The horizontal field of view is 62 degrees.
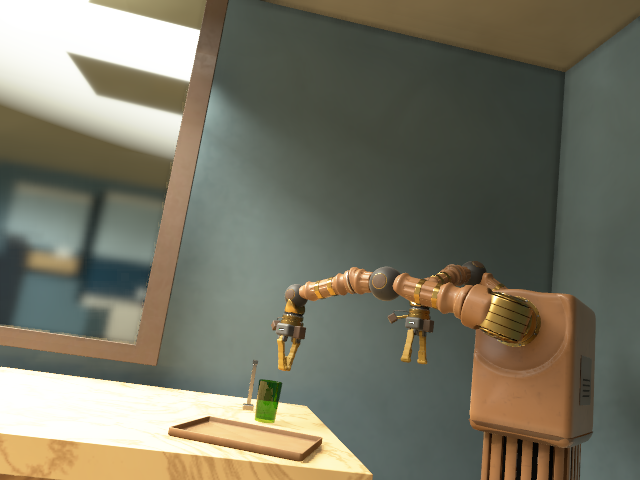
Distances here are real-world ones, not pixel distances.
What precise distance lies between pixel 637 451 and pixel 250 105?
1.926 meters

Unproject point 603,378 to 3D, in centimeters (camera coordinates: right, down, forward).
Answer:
(104.7, 51.2, 194.7)

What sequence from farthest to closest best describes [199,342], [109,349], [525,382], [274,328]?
[199,342] > [109,349] > [274,328] > [525,382]

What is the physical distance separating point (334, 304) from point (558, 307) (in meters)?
1.061

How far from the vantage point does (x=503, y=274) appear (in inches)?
91.93

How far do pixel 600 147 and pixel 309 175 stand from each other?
121.9cm

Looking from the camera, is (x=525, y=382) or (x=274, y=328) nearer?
(x=525, y=382)

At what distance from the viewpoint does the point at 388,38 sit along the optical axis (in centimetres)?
242.7

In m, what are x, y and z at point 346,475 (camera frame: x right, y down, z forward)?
(0.052, 0.466, 1.043)

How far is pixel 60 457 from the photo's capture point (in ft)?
3.163

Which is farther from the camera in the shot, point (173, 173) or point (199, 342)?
point (199, 342)

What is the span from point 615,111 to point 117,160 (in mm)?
1954

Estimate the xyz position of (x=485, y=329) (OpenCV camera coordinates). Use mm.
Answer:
(384, 208, 1223)

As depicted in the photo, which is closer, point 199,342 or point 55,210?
point 55,210

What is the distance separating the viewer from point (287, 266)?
2180 mm

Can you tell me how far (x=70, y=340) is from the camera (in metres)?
1.756

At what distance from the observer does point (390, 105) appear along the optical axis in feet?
7.791

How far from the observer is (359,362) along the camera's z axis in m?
2.166

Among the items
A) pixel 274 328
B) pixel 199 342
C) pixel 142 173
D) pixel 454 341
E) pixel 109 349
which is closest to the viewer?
pixel 274 328

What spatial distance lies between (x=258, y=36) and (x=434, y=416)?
1.794 metres

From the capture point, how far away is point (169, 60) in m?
1.972

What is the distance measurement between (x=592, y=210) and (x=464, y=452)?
1131 mm

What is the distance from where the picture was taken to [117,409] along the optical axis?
1341 mm
